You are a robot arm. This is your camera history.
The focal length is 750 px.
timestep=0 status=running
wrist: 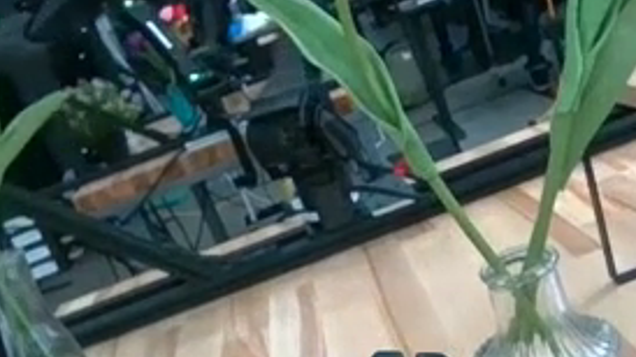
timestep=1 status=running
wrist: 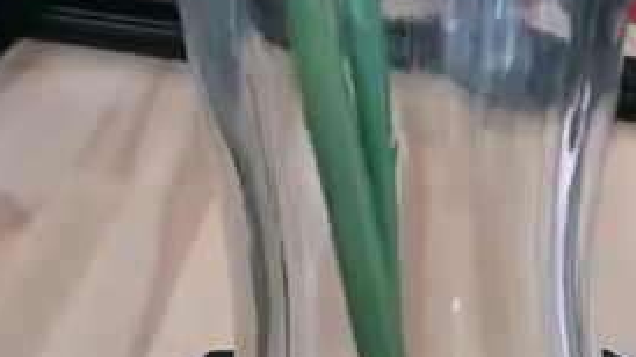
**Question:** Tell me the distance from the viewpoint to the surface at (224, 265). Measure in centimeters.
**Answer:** 39.3 cm

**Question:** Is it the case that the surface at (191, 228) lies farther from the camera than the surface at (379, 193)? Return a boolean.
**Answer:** true

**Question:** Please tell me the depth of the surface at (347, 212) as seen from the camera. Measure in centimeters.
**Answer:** 7.8 cm

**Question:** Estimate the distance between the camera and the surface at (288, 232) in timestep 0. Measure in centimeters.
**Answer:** 77.6 cm

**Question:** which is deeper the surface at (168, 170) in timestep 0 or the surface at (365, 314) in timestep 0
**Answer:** the surface at (168, 170) in timestep 0

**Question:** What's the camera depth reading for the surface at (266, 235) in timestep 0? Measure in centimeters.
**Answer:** 81.8 cm

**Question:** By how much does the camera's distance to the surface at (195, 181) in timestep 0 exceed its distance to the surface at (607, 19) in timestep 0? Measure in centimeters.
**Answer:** 151.3 cm

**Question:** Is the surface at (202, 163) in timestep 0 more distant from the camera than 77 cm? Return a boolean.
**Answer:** true

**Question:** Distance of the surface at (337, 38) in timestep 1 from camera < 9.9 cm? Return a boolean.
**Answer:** true

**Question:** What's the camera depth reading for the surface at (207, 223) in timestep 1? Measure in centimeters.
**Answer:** 42.1 cm

